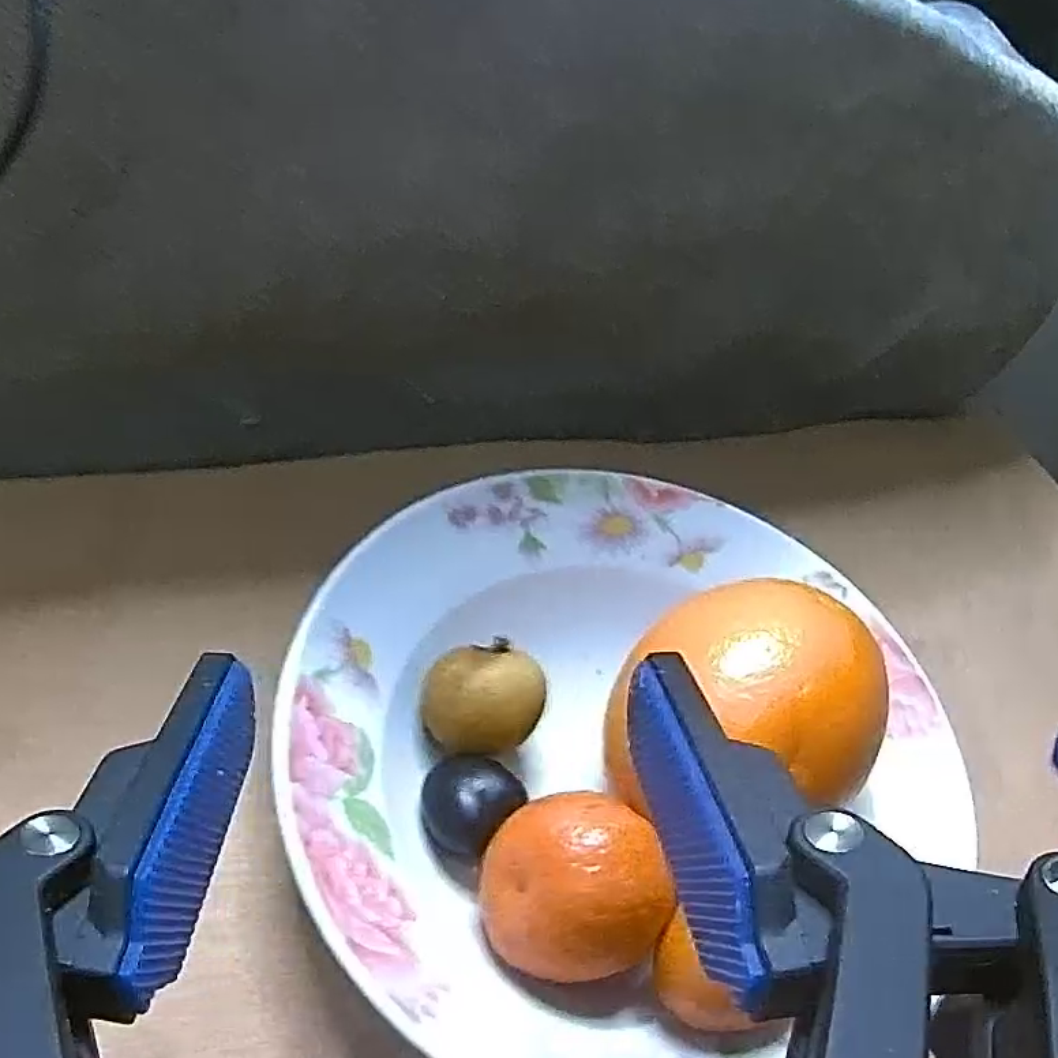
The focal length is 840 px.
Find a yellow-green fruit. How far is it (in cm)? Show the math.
Position in the image: (484, 696)
Edges: (421, 696), (546, 696)
Size in the image = 546 - 421 = 125 px
Physical size ≈ 2.8 cm
Distance = focal length × physical size / size in the image = 840 × 2.8 / 125 = 18.8 cm
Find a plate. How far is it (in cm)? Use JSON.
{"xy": [567, 567], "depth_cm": 22.9}
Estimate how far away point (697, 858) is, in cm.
8.4
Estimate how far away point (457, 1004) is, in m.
0.131
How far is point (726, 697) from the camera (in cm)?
15.5
